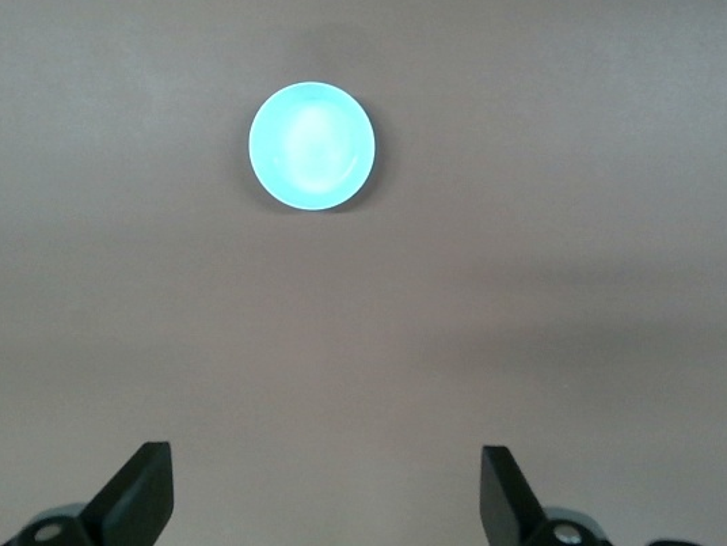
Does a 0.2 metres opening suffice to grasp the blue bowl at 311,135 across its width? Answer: Yes.
